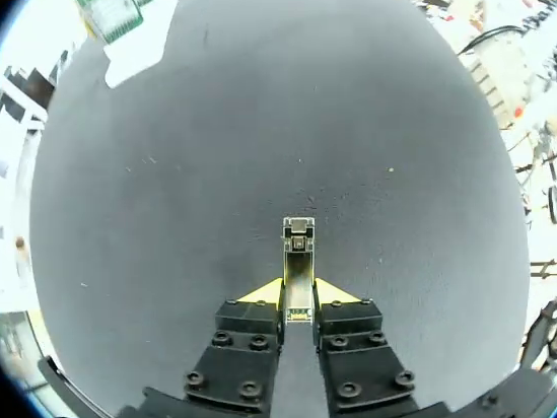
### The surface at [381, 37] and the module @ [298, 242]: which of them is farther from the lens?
the surface at [381, 37]

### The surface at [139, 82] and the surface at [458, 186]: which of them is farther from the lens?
the surface at [139, 82]

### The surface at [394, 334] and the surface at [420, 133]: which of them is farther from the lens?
the surface at [420, 133]

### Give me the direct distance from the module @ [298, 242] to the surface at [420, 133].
about 134 mm

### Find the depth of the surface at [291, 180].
about 135 mm

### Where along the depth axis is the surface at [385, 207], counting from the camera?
about 130 mm

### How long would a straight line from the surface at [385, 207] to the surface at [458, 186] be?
about 79 mm

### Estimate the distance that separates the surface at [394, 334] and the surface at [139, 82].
about 317 mm

